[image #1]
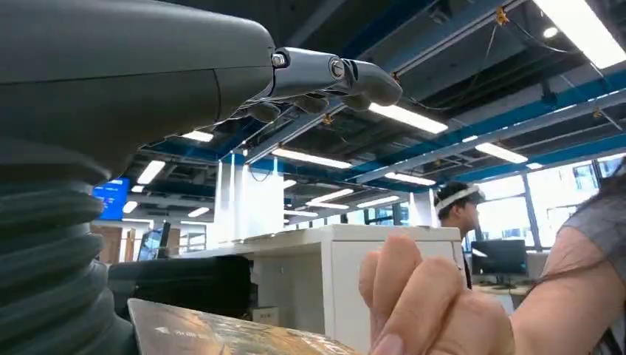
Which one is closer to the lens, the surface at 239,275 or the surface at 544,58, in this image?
the surface at 239,275

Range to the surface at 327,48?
about 2.99 m

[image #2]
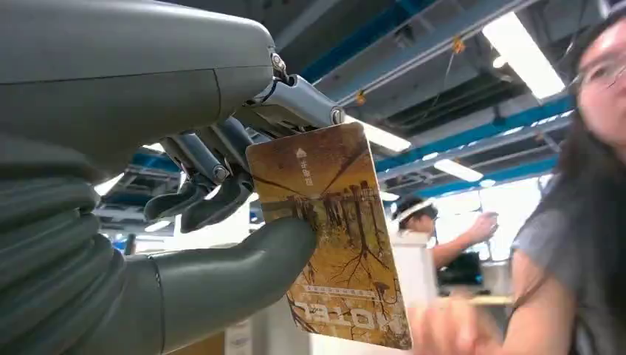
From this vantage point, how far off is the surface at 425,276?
about 0.43 m

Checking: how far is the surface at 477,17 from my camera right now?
about 2.32 m

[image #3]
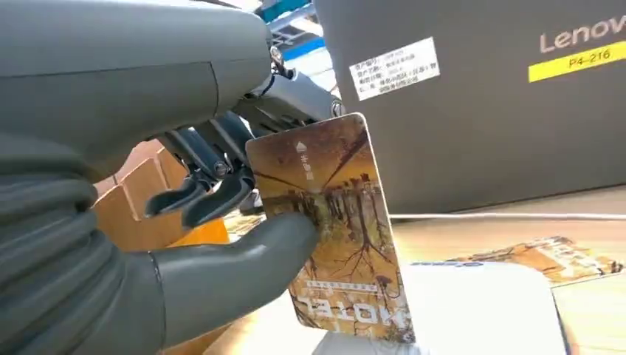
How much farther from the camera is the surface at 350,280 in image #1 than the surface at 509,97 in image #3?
0.04 m

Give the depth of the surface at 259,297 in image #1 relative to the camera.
about 0.70 m

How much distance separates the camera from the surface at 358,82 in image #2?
about 2.97 m

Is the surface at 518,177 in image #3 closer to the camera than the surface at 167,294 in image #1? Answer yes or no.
yes

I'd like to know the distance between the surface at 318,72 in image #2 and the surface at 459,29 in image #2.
about 1.13 m

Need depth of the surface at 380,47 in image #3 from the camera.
about 0.25 m

